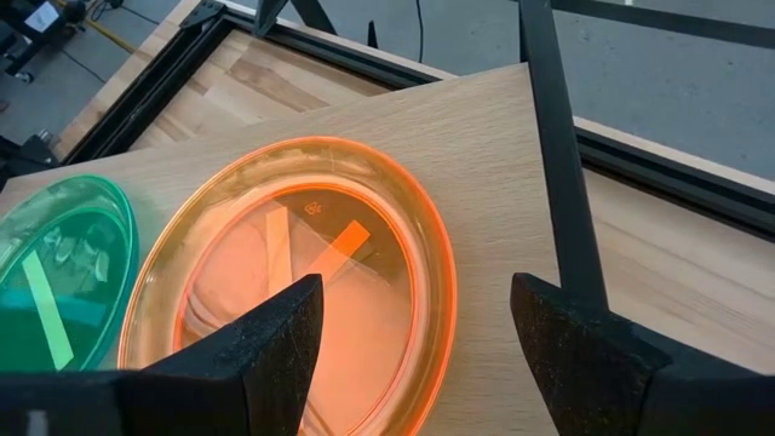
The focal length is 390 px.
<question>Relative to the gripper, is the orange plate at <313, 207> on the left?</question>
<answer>Yes</answer>
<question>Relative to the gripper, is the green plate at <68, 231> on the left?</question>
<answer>Yes</answer>
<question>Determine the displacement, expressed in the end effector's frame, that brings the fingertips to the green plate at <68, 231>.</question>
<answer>Left 21.7cm / down 4.0cm / forward 13.7cm</answer>
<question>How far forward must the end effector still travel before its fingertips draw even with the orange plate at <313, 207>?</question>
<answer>About 8.9cm</answer>
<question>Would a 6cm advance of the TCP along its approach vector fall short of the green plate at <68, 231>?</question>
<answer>Yes</answer>
